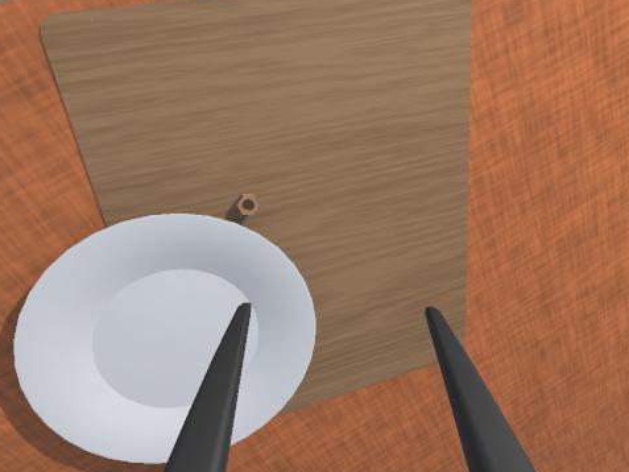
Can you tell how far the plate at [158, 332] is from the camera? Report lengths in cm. Approximately 36.6 centimetres.
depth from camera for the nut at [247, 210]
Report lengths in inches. Roughly 14.0 inches from the viewpoint.
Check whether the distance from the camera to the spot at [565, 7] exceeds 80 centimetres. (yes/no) No
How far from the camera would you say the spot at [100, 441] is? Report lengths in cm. Maybe 37.0 centimetres.
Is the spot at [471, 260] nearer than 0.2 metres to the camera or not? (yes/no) No
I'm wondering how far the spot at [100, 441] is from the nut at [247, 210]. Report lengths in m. My estimate is 0.248 metres.
